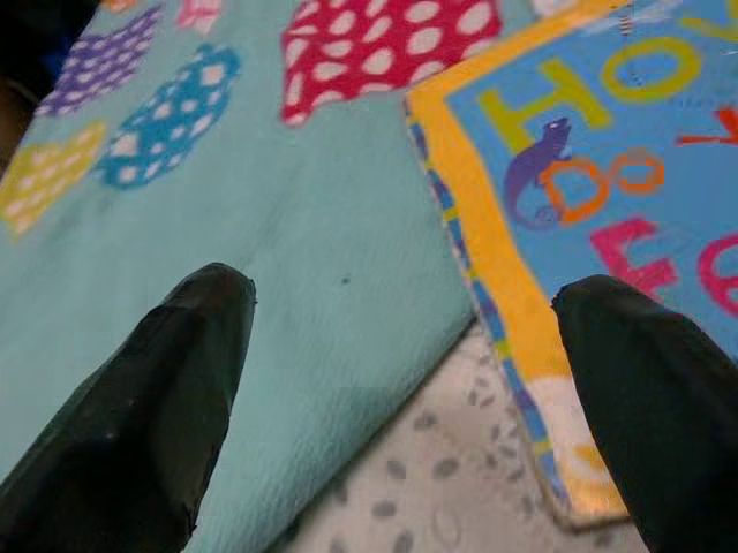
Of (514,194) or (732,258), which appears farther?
(514,194)

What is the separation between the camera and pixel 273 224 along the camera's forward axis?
0.228 meters

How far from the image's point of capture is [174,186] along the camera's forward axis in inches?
11.65

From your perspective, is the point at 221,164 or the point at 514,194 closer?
the point at 514,194

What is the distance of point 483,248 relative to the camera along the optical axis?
0.163 meters

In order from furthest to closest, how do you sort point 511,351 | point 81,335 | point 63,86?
1. point 63,86
2. point 81,335
3. point 511,351

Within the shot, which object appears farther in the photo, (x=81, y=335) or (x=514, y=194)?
(x=81, y=335)

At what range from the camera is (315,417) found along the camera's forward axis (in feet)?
0.532

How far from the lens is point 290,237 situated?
0.216 metres

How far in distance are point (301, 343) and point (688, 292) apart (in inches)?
5.05

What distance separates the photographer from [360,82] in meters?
0.258

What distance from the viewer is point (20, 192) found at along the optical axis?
42.8 centimetres

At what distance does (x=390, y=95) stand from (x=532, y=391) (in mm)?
170

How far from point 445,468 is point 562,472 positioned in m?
0.036

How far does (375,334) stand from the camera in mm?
169

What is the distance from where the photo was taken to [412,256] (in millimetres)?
179

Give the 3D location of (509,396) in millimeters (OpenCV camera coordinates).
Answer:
(43, 38, 144)

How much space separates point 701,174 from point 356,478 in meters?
0.146

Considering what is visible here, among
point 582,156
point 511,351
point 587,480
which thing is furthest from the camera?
point 582,156

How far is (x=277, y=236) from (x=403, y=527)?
135 millimetres

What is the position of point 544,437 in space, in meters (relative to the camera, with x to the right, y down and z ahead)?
(0.047, 0.044, 0.124)

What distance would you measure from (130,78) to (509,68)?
387 mm

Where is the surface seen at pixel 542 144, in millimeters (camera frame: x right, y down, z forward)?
(66, -49, 176)
